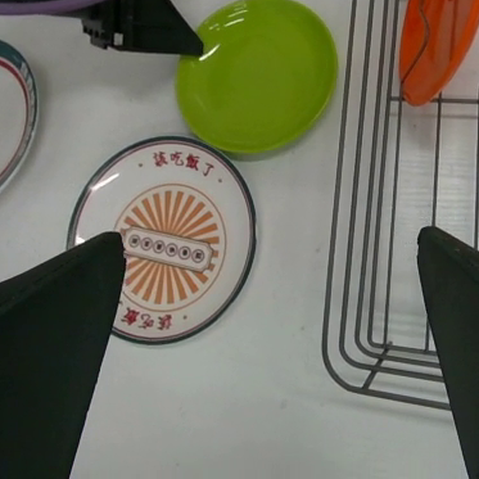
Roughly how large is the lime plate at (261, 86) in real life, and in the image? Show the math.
True size: about 15.2 cm
Edges: (217, 148), (298, 2)
Size in pixels = sqrt((298 - 217)^2 + (148 - 2)^2) = 167 px
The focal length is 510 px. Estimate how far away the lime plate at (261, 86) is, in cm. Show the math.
Depth = focal length * true size / size in pixels = 510 * 15.2 / 167 = 46.4 cm
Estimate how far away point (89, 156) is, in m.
0.490
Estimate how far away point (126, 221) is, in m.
0.458
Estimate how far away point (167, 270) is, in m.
0.438
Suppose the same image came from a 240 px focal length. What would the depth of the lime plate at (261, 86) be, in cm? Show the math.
Depth = focal length * true size / size in pixels = 240 * 15.2 / 167 = 21.8 cm
